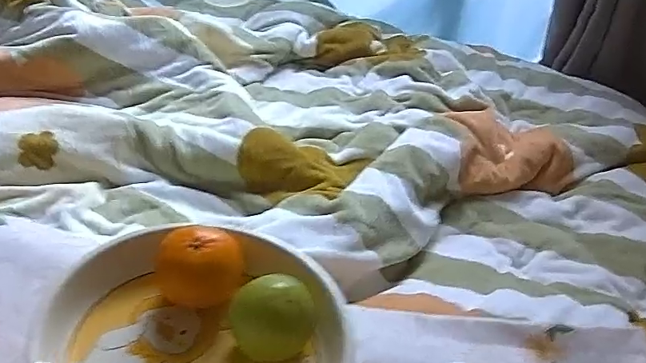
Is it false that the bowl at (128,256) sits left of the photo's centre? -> no
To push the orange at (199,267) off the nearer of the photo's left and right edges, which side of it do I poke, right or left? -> right
